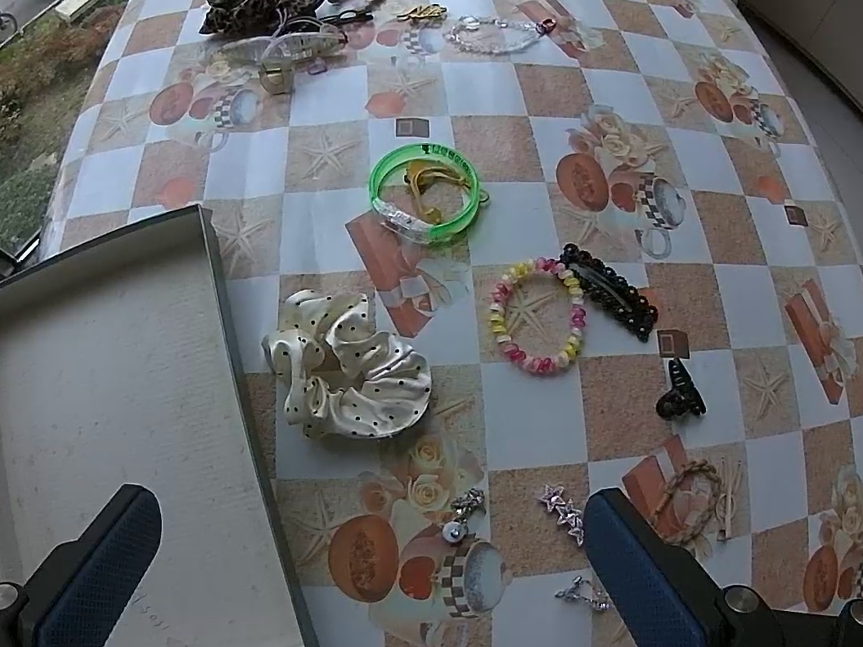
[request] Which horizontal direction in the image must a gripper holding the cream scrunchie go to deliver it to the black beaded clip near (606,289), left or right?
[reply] Right.
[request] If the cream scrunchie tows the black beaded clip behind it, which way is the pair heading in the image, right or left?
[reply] Left.
